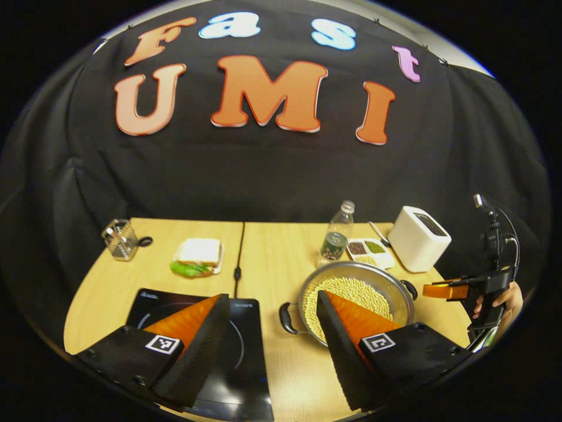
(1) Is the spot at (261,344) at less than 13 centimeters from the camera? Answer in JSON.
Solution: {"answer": false}
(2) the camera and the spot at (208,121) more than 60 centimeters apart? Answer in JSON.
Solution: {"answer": false}
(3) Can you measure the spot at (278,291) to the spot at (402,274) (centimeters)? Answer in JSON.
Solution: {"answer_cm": 38.1}
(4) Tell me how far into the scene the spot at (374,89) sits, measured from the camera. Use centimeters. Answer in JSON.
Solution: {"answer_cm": 41.1}
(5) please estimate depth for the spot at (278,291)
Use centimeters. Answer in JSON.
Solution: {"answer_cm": 41.0}
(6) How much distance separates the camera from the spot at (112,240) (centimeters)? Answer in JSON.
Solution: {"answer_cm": 36.1}
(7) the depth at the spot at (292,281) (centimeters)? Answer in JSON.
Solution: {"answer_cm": 44.2}
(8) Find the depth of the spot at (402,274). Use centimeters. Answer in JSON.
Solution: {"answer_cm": 45.5}
